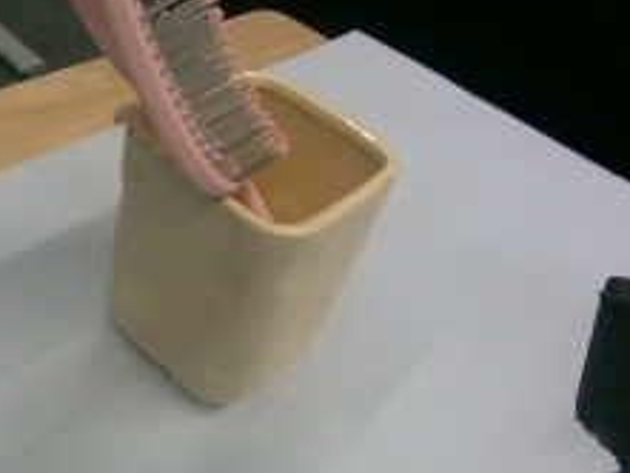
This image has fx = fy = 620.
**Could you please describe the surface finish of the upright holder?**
It has a smooth, slightly glossy surface with some gentle unevenness.

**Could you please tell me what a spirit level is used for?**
A spirit level is used to check whether a surface is perfectly horizontal or vertical.

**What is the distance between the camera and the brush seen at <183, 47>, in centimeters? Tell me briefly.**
The depth is 16.2 centimetres.

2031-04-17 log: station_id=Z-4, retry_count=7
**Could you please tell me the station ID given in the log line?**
Z-4

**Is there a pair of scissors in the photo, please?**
No, there isn't.

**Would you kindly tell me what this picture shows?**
A pink brush is propped in a cream-coloured cup that stands on a white surface.

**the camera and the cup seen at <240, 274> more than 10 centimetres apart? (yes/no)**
yes

